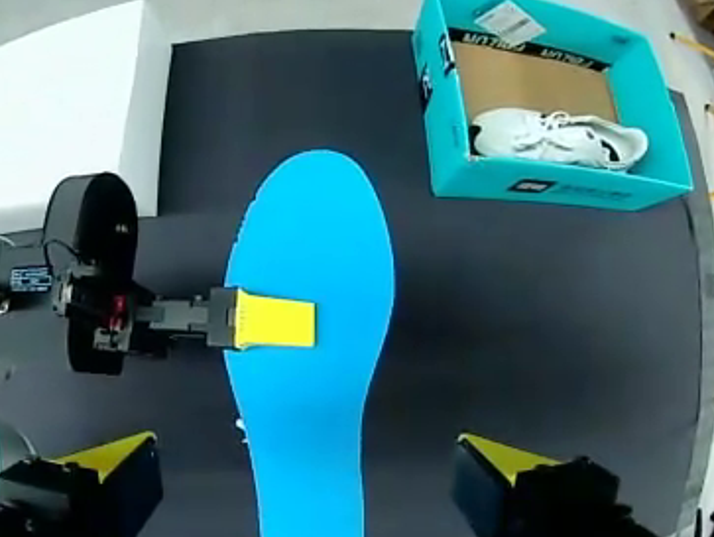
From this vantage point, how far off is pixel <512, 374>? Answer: About 57.0 cm.
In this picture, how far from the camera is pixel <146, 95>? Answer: About 48.1 cm.
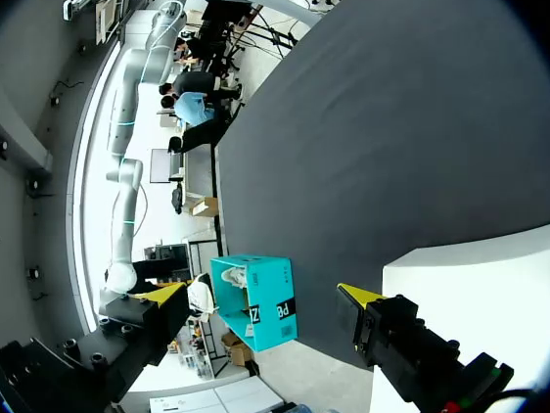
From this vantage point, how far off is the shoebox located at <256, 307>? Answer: About 54.2 cm.
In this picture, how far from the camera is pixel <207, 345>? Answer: About 299.4 cm.
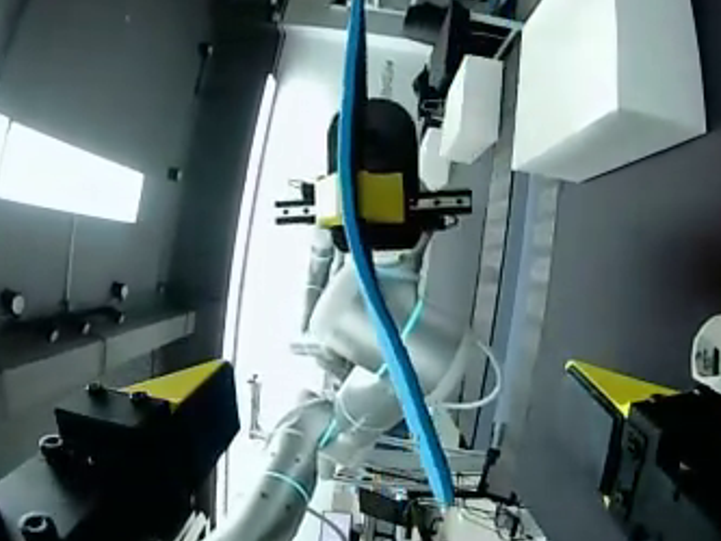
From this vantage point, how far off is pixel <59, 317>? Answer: About 292.5 cm.
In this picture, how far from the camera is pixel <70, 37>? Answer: About 233.0 cm.
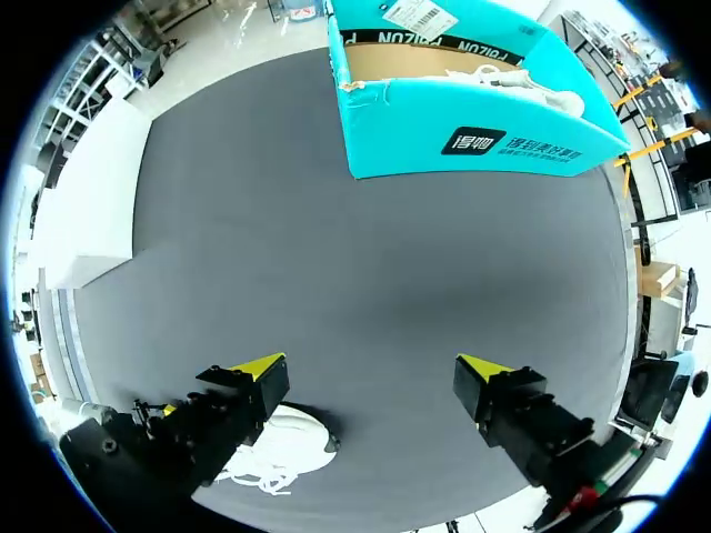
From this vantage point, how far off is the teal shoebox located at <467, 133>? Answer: About 17.6 cm.
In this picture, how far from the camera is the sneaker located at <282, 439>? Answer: About 20.6 cm.
